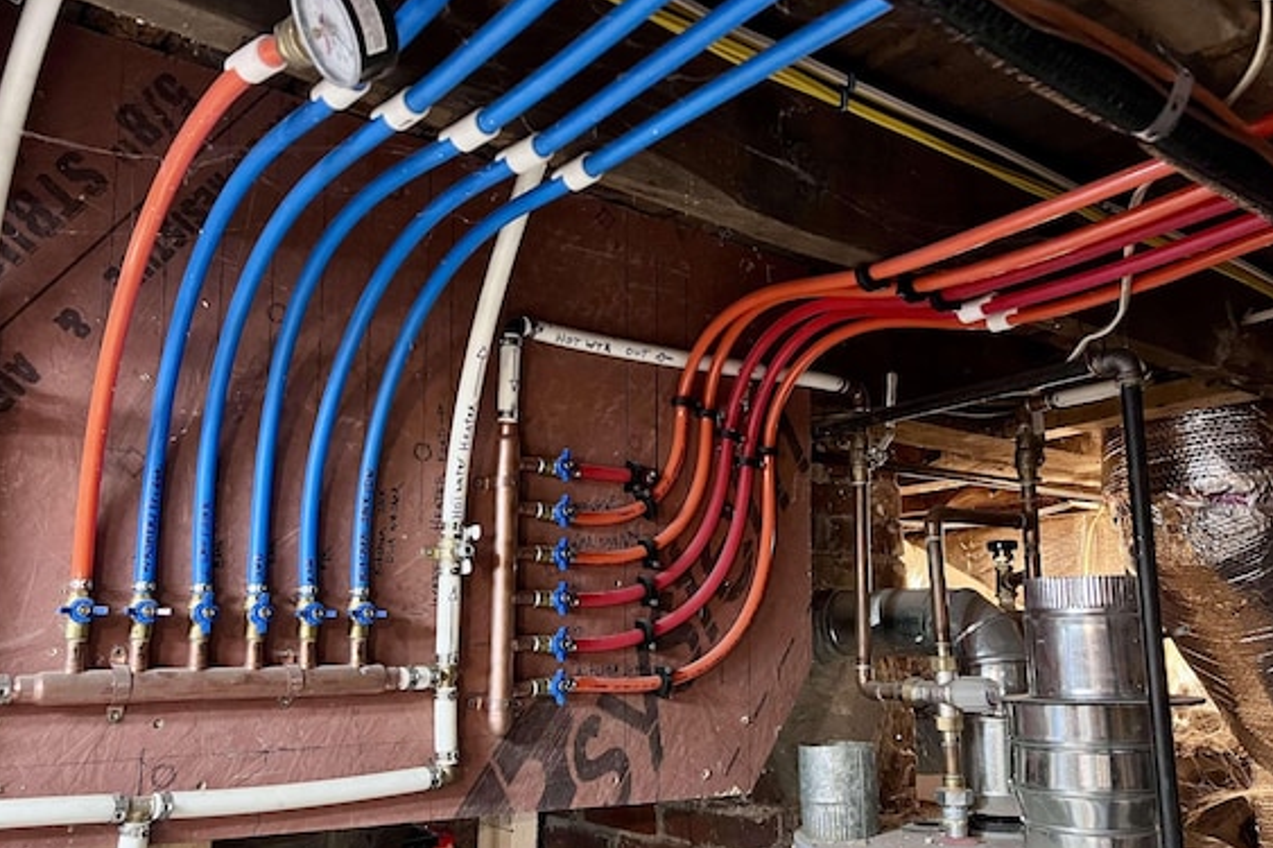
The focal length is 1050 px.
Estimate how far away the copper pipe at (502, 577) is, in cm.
123.0
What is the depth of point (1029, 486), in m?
1.765
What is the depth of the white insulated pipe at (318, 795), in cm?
104.8
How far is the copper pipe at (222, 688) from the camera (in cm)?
100.0
